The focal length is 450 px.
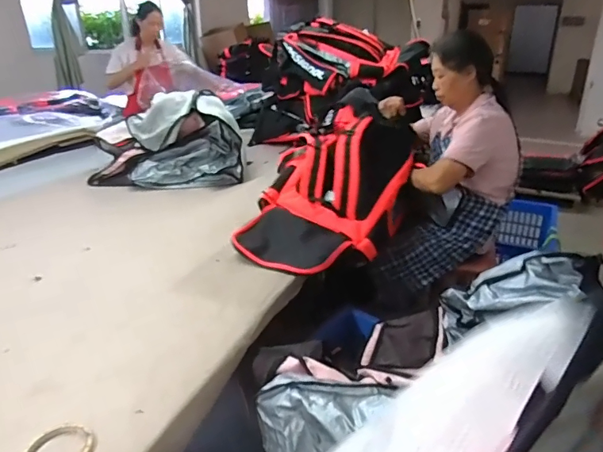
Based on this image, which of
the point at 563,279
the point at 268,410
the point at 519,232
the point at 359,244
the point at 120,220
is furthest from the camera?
the point at 519,232

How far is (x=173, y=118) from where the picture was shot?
162.4cm

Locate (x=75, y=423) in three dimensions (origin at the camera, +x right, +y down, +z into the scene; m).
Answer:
(-0.342, 0.299, 0.705)

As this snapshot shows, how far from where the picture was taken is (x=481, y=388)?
0.799ft

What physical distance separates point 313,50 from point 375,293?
1.116m

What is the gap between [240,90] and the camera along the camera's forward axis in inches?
100.85

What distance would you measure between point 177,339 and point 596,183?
2404mm

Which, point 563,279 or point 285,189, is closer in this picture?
point 563,279

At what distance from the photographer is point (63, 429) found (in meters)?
0.697

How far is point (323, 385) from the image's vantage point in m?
0.731

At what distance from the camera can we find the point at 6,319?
0.969 meters

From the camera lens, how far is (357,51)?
1.957m

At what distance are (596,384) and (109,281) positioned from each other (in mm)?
1017

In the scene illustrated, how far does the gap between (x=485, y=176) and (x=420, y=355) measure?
603mm

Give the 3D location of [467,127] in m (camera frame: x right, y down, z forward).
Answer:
(0.482, -0.286, 1.296)

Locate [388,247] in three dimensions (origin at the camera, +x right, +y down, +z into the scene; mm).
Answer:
(274, 66, 1418)

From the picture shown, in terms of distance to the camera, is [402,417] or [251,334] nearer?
[402,417]

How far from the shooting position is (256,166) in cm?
204.5

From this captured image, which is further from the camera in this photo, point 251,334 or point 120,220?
point 120,220

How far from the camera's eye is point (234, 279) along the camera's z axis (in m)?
1.024

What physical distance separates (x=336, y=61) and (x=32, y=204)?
1.300 metres

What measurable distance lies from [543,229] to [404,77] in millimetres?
1019

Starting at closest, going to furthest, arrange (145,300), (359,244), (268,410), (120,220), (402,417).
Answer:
(402,417), (268,410), (145,300), (359,244), (120,220)
